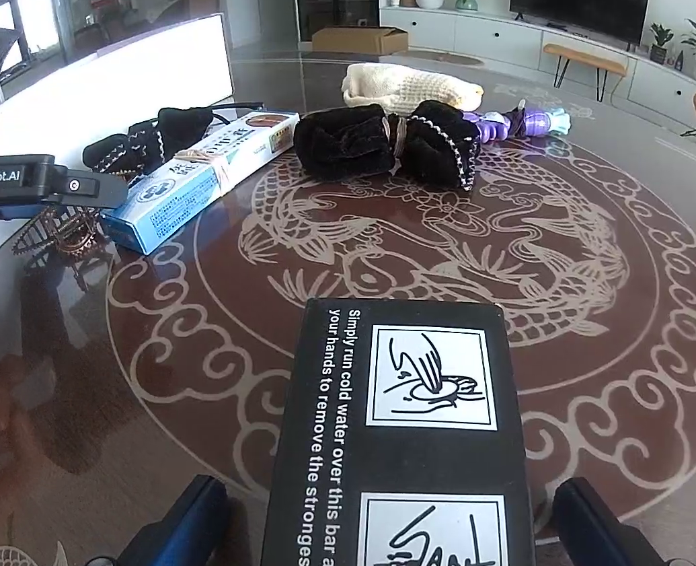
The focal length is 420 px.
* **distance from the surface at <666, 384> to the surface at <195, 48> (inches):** 18.2
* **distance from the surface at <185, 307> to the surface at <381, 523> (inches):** 5.1
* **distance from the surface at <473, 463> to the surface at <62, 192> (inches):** 8.3
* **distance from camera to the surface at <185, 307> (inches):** 6.8
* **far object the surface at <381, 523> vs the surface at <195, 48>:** surface at <195, 48>
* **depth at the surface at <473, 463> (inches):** 3.4
